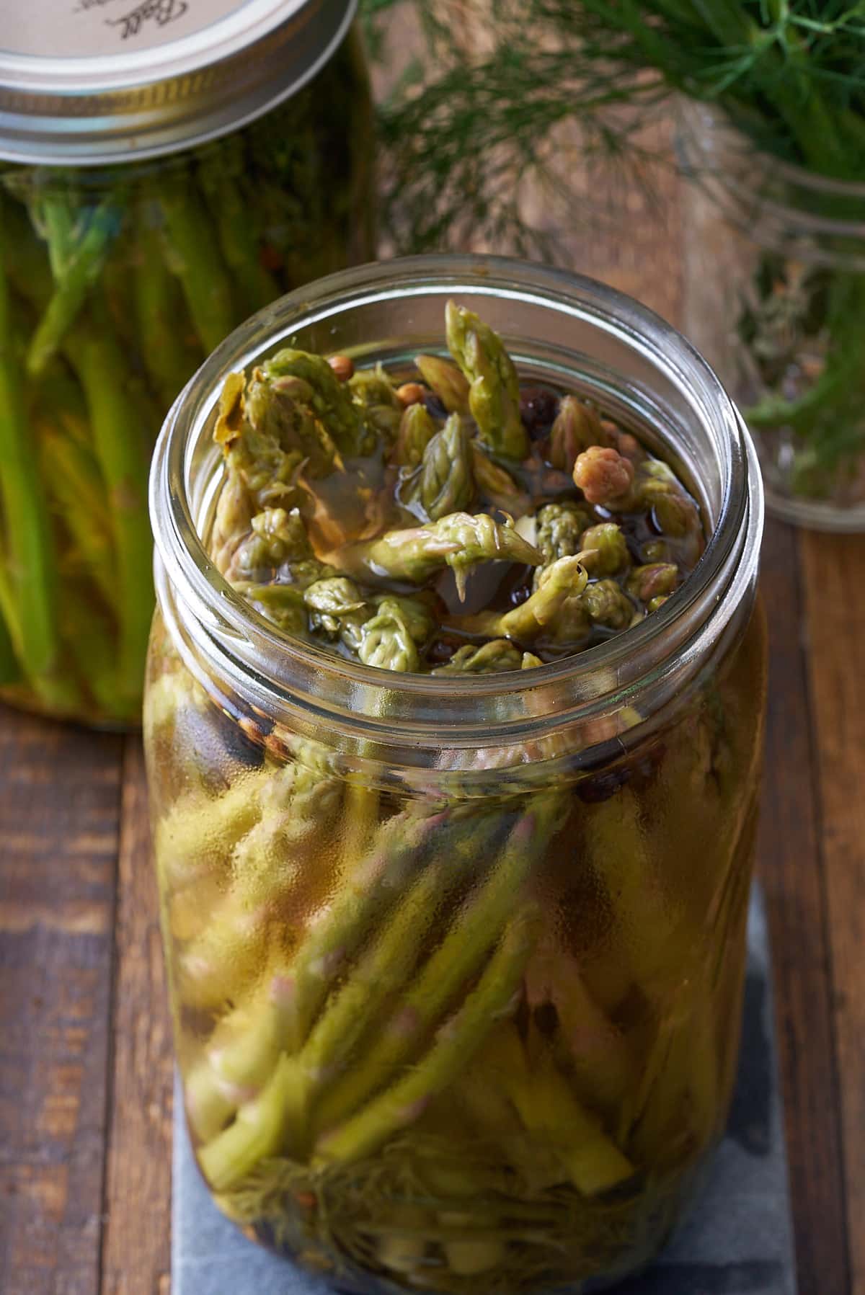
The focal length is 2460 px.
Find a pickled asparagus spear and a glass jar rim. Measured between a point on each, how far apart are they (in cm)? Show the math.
Pickled asparagus spear: at (445, 963), depth ≈ 36.4 cm
Glass jar rim: at (451, 695), depth ≈ 33.3 cm
Offset across the image ≈ 4.0 cm
Depth offset = 36.4 - 33.3 = 3.1 cm
Straight-line distance = √(offset across the image² + depth offset²) = √(4.0² + 3.1²) = 5.1 cm
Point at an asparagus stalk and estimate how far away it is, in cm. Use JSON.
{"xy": [120, 491], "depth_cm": 47.6}
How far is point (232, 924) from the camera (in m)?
0.38
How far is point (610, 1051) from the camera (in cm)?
38.4
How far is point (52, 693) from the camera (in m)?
0.52
